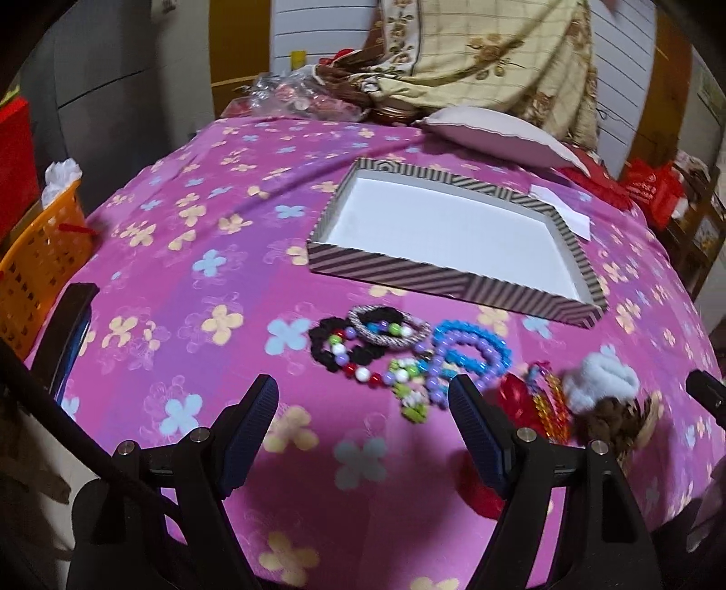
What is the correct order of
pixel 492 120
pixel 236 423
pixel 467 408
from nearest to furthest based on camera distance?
pixel 236 423, pixel 467 408, pixel 492 120

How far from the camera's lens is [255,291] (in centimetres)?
25.0

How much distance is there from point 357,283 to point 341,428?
13.7cm

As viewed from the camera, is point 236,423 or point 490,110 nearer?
point 236,423

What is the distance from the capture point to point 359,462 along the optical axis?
0.16 meters

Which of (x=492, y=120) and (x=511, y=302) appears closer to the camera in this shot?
(x=511, y=302)

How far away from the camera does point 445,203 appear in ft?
1.24

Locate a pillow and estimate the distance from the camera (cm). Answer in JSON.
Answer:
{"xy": [490, 132], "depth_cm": 45.6}

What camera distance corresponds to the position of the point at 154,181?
41.7cm

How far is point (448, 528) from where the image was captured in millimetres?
133

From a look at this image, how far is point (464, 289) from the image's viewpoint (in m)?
0.25

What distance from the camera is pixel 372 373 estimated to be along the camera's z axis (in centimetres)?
19.2

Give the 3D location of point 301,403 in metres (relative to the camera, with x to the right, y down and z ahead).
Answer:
(-0.044, 0.070, 0.187)

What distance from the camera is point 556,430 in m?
0.16

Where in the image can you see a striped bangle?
(386, 329)

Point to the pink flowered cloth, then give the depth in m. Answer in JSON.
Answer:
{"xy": [182, 272], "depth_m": 0.257}

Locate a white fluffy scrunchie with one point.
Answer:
[599, 379]

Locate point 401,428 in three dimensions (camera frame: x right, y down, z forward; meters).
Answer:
(0.026, 0.086, 0.180)

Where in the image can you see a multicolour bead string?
[363,374]

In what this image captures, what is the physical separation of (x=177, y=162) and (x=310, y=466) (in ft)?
2.11

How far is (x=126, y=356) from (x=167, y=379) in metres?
0.06

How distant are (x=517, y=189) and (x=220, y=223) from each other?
540 mm

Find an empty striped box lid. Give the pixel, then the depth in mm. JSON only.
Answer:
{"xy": [454, 272], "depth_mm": 233}
